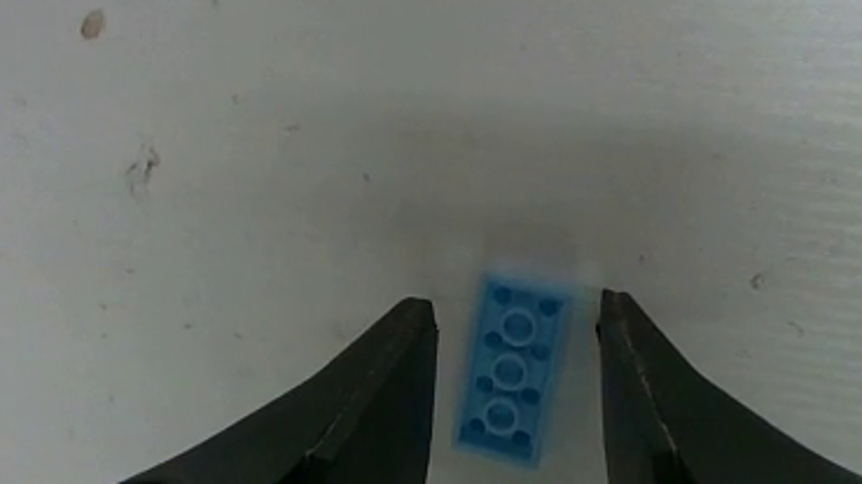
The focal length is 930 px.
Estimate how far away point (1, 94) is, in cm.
17.0
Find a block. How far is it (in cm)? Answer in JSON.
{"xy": [515, 361], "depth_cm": 15.4}
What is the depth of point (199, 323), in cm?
16.9
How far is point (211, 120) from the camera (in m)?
0.162
